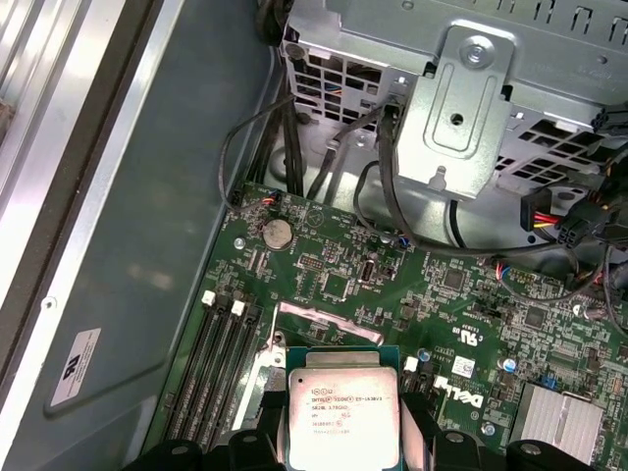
Tell me if the coin battery seen at (279, 232) would slide into a 5 centimetres opening without touching the sides.
Answer: yes
Depth to the coin battery seen at (279, 232), please. In centimeters, please. Reply in plain English.
Answer: Its depth is about 26.5 centimetres.
Which one is more distant from the lens: the cpu seen at (340, 411) or the perforated metal drive cage seen at (462, 109)? Reply in plain English.
Answer: The perforated metal drive cage is more distant.
